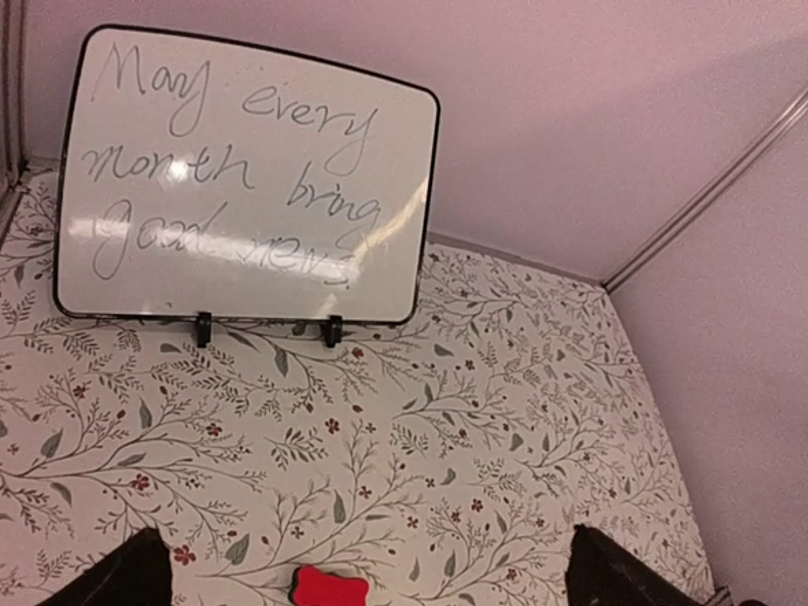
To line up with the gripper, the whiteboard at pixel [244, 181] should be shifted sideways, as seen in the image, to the right.
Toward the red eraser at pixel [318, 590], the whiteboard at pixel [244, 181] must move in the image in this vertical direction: down.
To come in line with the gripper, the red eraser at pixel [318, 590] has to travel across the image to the right.
